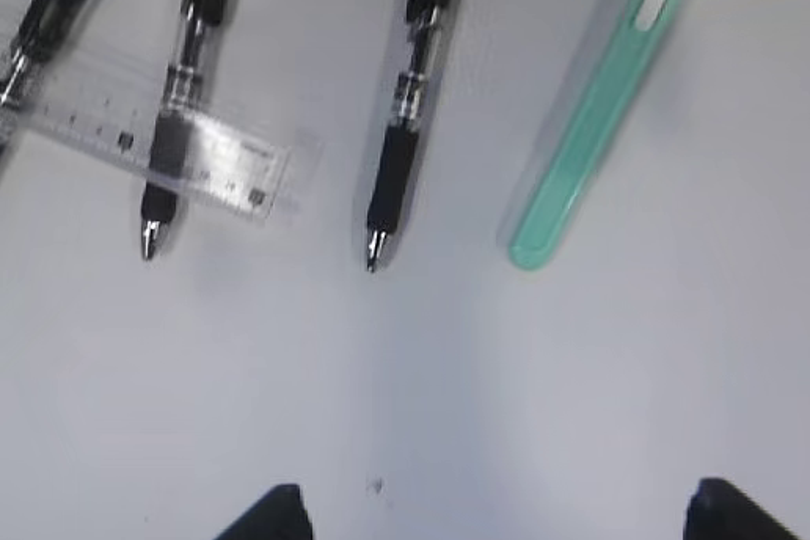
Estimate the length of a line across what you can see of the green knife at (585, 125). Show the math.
Physical size ≈ 1.7 cm
Endpoints: (569, 117), (613, 138)
Size in pixels = √((613 − 569)² + (138 − 117)²) = 49 px
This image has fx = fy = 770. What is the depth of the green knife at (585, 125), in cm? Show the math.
Distance = focal length × physical size ÷ size in pixels = 770 × 1.7 ÷ 49 = 26.7 cm
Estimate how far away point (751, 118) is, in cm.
27.3
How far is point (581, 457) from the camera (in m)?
0.30
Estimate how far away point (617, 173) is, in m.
0.28
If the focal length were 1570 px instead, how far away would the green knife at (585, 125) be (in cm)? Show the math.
Distance = focal length × physical size ÷ size in pixels = 1570 × 1.7 ÷ 49 = 54.5 cm
